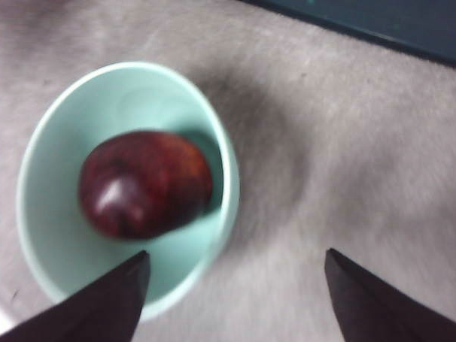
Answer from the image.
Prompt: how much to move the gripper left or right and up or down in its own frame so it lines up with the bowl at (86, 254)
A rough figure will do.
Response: Left: 8 centimeters; down: 3 centimeters

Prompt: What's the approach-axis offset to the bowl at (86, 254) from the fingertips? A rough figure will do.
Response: 5 centimeters

